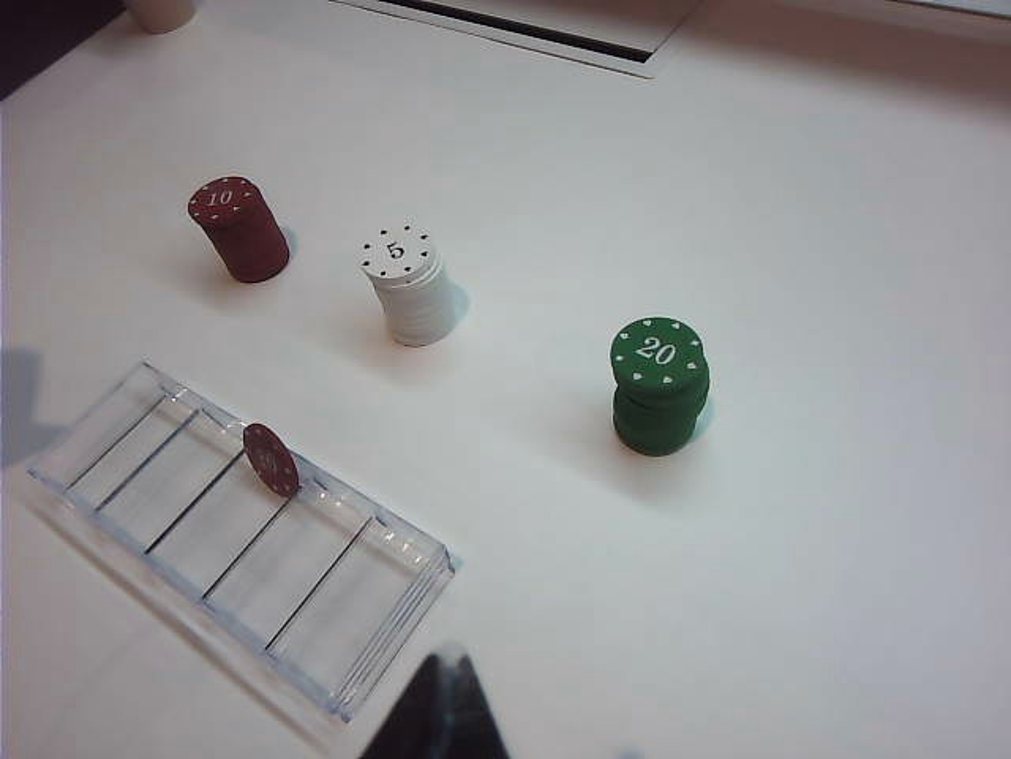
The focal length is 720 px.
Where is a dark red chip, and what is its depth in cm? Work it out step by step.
Location: (270, 459)
Edges: (248, 425), (294, 495)
Size in the image = √((294 - 248)² + (495 - 425)²) = 84 px
Real size ≈ 3.9 cm
Depth = focal length × real size / size in the image = 720 × 3.9 / 84 = 33.4 cm
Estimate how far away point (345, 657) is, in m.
0.301
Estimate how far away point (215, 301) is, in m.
0.441
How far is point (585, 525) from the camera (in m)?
0.320
